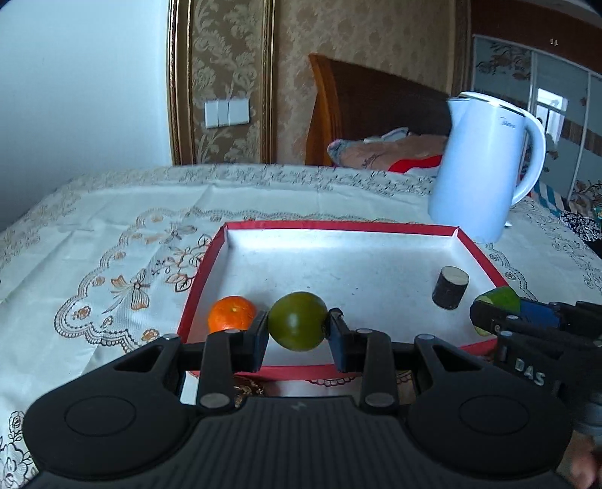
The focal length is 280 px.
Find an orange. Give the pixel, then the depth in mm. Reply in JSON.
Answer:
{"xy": [231, 314], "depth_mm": 216}

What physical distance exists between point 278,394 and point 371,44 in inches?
68.67

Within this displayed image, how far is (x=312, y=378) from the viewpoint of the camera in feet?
0.659

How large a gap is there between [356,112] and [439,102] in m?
1.285

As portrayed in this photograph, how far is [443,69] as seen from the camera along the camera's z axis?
1950 mm

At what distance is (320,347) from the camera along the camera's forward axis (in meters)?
0.233

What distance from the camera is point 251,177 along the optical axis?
57.4 cm

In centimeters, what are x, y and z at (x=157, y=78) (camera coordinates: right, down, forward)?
(-45.0, -55.7, 70.2)

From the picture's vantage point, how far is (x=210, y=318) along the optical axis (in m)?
0.218

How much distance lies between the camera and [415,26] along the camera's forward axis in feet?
4.729

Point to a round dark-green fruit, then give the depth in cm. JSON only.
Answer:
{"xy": [297, 320], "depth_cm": 13.9}

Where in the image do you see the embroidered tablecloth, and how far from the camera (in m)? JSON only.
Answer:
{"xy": [94, 245], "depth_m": 0.344}

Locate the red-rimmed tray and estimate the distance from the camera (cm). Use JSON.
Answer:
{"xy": [338, 226], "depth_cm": 34.7}

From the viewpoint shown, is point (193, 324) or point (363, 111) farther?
point (363, 111)

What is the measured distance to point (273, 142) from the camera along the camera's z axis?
112.8cm

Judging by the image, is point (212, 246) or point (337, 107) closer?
point (212, 246)

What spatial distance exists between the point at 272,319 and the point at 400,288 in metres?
0.198

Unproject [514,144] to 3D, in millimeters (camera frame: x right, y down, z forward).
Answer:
(342, -167, 321)

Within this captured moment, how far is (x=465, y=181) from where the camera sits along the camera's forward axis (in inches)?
14.99

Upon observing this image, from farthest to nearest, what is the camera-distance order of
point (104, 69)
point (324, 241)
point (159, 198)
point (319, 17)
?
point (319, 17) → point (104, 69) → point (159, 198) → point (324, 241)

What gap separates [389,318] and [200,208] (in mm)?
339
